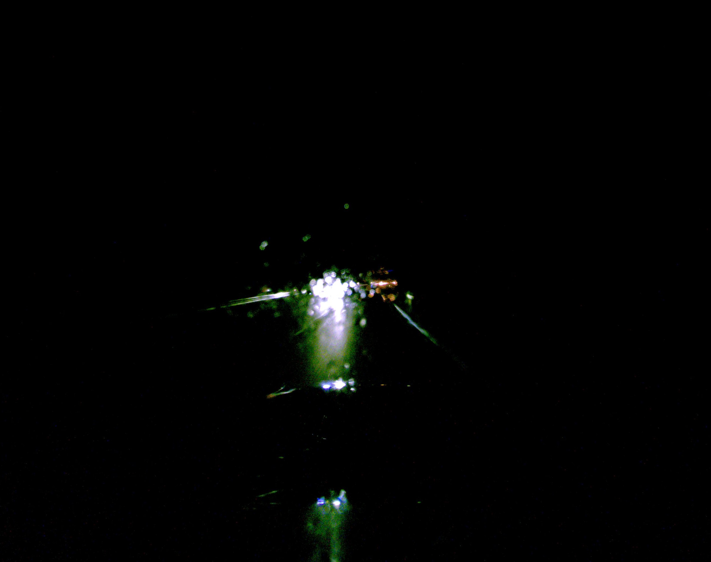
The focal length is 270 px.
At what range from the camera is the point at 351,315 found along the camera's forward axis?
1206cm

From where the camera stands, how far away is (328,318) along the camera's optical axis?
1085cm

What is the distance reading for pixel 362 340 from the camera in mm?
6988

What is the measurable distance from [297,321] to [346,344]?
166 inches

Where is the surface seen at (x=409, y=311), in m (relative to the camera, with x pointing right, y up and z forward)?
(2.18, -1.44, 11.97)

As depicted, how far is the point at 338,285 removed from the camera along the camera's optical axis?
86.4 feet

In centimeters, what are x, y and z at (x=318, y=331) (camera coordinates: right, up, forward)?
(-131, -159, 830)

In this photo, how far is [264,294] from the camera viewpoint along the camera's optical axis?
669 inches

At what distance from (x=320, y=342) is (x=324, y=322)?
10.6 ft

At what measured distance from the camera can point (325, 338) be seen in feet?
23.6

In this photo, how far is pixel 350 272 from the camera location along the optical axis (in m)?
71.4

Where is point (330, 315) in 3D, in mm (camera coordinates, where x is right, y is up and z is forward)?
(-1374, -1628, 12041)

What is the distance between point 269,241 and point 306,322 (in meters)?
8.86

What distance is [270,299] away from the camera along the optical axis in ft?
55.9

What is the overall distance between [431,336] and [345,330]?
2720mm

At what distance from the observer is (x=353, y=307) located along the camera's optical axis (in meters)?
16.0
